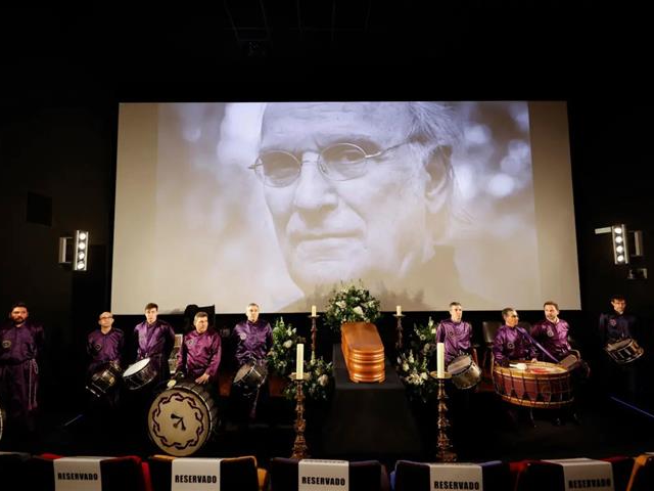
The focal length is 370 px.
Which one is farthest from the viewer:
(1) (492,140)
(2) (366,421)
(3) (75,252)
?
(1) (492,140)

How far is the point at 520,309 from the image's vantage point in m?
6.62

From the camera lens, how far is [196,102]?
6975 millimetres

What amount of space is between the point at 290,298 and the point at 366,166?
9.09ft

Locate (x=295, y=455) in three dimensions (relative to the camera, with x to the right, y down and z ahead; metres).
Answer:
(-0.29, 1.95, 3.46)

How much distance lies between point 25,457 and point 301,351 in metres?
1.94

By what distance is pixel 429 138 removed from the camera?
686cm

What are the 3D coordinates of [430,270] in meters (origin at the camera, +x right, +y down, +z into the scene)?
(1.88, 0.45, 6.73)

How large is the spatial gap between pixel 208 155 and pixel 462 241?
4907 mm

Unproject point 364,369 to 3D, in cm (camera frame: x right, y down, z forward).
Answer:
(38, 126, 378)

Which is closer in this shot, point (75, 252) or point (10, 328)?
point (10, 328)

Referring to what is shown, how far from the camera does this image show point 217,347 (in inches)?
195

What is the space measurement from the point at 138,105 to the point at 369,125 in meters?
4.30

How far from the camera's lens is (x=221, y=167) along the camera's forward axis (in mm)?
6881

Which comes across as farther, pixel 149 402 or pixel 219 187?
pixel 219 187

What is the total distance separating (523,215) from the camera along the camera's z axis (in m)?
6.73

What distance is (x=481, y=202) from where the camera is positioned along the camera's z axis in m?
6.74

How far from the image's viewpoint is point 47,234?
5.57 meters

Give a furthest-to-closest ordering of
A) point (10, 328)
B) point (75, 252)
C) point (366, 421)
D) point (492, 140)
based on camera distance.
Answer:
1. point (492, 140)
2. point (75, 252)
3. point (10, 328)
4. point (366, 421)

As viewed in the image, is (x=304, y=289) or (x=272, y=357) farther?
(x=304, y=289)

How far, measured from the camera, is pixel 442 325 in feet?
18.3

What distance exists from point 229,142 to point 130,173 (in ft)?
6.18

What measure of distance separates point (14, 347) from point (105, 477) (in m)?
3.75
